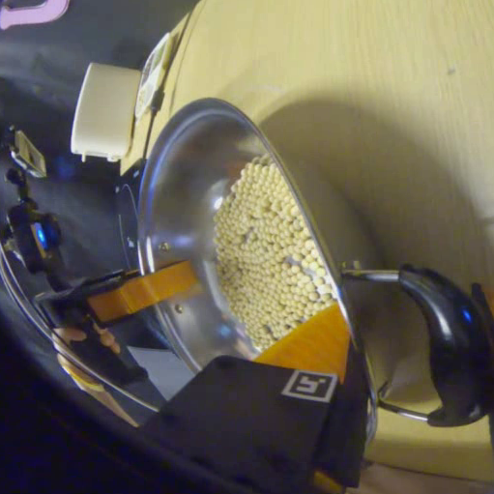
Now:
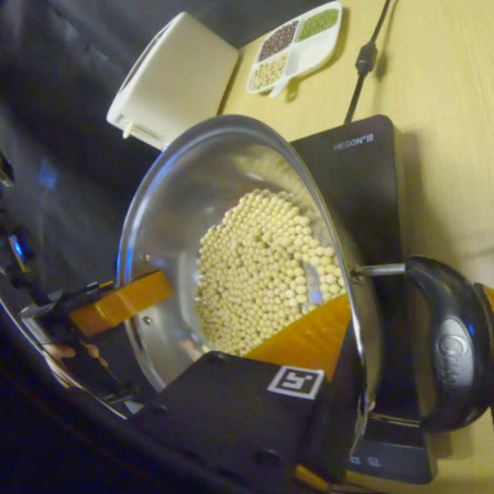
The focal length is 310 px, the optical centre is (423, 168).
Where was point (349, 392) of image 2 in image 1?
on the gripper
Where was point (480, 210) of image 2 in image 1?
out of view
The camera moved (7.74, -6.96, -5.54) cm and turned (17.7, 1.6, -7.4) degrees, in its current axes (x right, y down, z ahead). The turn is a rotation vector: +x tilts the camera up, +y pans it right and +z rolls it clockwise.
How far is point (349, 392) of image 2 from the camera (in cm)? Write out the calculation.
Same point in image 1: it moves with the camera, so can't triangulate
Depth ≈ 6.6 cm
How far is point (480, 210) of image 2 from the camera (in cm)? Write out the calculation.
Same point in image 1: out of view, so can't triangulate
Depth ≈ 19.9 cm
